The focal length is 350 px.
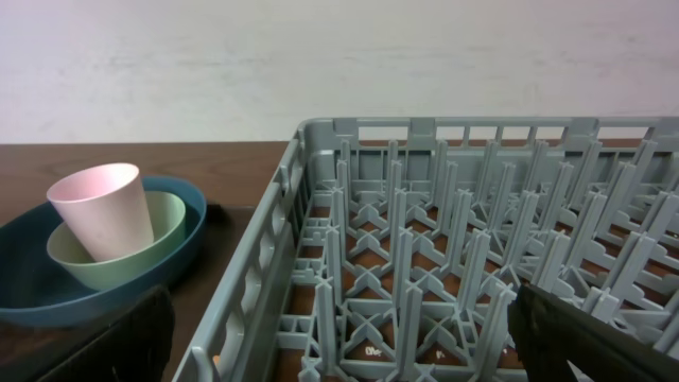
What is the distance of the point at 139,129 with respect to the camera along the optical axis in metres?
0.636

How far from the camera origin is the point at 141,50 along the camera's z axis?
1.840 feet

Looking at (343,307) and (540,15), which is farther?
(540,15)

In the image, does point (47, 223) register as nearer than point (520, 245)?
No

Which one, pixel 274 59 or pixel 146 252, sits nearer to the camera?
pixel 146 252

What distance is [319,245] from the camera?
35.7cm

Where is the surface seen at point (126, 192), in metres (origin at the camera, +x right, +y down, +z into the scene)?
(-0.189, 0.003, 0.309)

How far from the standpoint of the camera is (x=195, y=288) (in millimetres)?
324

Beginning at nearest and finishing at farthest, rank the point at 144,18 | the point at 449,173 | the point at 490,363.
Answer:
the point at 490,363
the point at 449,173
the point at 144,18

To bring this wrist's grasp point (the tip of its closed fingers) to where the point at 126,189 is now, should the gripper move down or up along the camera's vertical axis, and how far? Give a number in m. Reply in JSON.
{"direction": "up", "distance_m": 0.035}

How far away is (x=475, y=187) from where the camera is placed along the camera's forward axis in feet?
1.379

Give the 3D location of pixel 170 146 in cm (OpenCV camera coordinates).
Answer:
(-30.1, -7.7, 62.2)

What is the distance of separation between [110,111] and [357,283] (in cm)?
58.3

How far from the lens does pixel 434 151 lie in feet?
1.343

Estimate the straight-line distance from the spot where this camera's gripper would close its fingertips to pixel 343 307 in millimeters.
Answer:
195

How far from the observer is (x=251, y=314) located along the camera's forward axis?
224mm

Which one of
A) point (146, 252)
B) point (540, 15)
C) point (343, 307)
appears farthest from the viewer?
point (540, 15)

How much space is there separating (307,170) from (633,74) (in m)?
0.509

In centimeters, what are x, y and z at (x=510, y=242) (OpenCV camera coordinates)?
(15.6, 4.7, 30.7)

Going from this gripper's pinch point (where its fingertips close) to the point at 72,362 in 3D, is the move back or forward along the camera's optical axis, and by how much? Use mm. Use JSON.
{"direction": "back", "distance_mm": 32}

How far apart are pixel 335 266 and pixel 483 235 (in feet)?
0.358

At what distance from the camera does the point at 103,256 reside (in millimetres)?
326

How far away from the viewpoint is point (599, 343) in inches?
2.52

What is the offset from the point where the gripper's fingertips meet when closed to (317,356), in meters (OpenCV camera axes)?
(-0.013, 0.087, 0.156)

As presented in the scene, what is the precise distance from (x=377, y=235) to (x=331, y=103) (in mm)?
294

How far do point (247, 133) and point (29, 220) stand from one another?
0.336 meters

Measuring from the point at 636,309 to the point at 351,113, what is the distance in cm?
43.6
